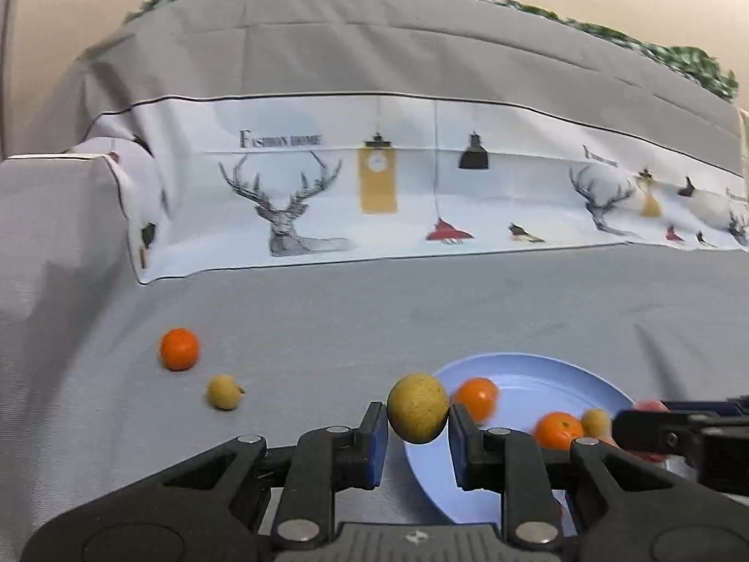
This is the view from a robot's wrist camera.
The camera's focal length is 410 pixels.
Trimming the picture from its left side, which would disappear sooner: the small yellow fruit at (224, 394) or the yellow-green round fruit at (418, 404)? -> The small yellow fruit
Which would a tape measure from the camera show a smaller reading for, the small yellow fruit at (224, 394) or the yellow-green round fruit at (418, 404)? -> The yellow-green round fruit
If you nudge a selection box from the yellow-green round fruit at (418, 404) to the small yellow fruit at (224, 394) on this image using arrow keys, do you press right or left? -> Left
